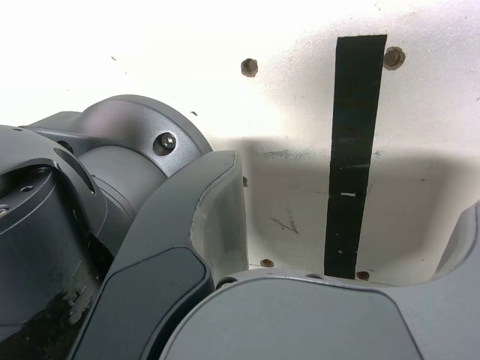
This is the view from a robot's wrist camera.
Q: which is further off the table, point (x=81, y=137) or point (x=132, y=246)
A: Point (x=132, y=246) is higher.
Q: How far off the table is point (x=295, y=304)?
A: Its height is 11.1 cm.
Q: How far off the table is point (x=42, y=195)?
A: Its height is 8.9 cm.
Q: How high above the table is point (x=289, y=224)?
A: Its height is 0.0 cm.
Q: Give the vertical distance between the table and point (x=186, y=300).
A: Its height is 11.2 cm.
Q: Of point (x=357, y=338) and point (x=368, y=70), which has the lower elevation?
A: It's point (x=368, y=70).
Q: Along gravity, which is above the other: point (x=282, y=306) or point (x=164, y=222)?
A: It's point (x=282, y=306).
